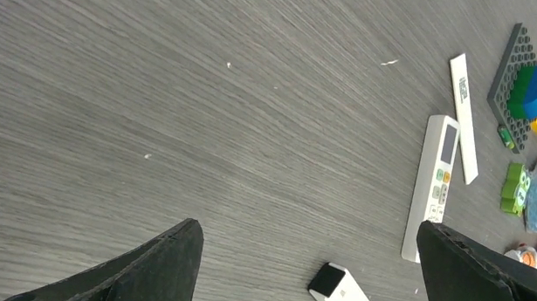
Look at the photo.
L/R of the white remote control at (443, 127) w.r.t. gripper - Right
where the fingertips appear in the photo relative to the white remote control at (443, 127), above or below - Below
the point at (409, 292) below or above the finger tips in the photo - Below
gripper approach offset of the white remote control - 197mm
